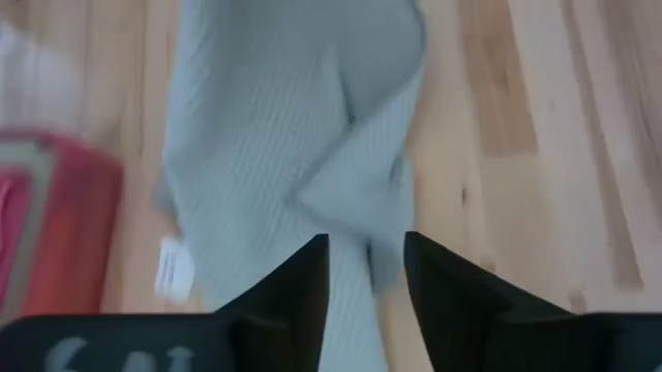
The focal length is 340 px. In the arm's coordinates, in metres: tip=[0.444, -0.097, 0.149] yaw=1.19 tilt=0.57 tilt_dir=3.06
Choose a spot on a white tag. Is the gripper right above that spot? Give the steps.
White tag: at (176, 274)
Spot straight below the gripper: (385, 250)
Error right in the image ≈ -0.179 m
Error up in the image ≈ -0.019 m
Image right, in the arm's axes = (cos(yaw), sin(yaw)) = (cos(1.19), sin(1.19)) = (0.372, 0.928)
Image up, in the arm's axes = (-sin(yaw), cos(yaw)) = (-0.928, 0.372)
Move = error right × image right + error up × image up = -0.179 × (0.372, 0.928) + (-0.019) × (-0.928, 0.372) = (-0.049, -0.173) m
Goal = tip + move = (0.444, -0.097) + (-0.049, -0.173) = (0.395, -0.270) m
Distance to move = √((-0.049)² + (-0.173)²) = 0.180 m
Lined up (within 0.02 m)? 0.180 ≥ 0.02, so no
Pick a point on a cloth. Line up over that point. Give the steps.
Cloth: at (295, 87)
Spot straight below the gripper: (385, 250)
Error right in the image ≈ -0.072 m
Error up in the image ≈ 0.139 m
Image right, in the arm's axes = (cos(yaw), sin(yaw)) = (cos(1.19), sin(1.19)) = (0.372, 0.928)
Image up, in the arm's axes = (-sin(yaw), cos(yaw)) = (-0.928, 0.372)
Move = error right × image right + error up × image up = -0.072 × (0.372, 0.928) + 0.139 × (-0.928, 0.372) = (-0.156, -0.015) m
Goal = tip + move = (0.444, -0.097) + (-0.156, -0.015) = (0.288, -0.112) m
Distance to move = √((-0.156)² + (-0.015)²) = 0.157 m
Lined up to begin with (within 0.02 m)? 0.157 ≥ 0.02, so no
